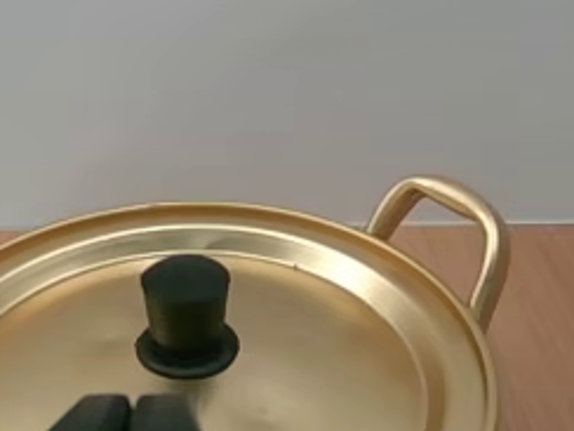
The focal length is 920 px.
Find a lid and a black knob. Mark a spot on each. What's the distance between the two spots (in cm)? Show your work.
Lid: pixel (330, 368), depth ≈ 24.7 cm
Black knob: pixel (189, 342), depth ≈ 23.6 cm
Offset in the image plane ≈ 3.8 cm
Depth offset = 24.7 - 23.6 = 1.1 cm
Straight-line distance = √(offset in the image plane² + depth offset²) = √(3.8² + 1.1²) = 4.0 cm
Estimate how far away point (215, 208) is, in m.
0.310
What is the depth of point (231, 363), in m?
0.242
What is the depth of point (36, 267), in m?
0.285
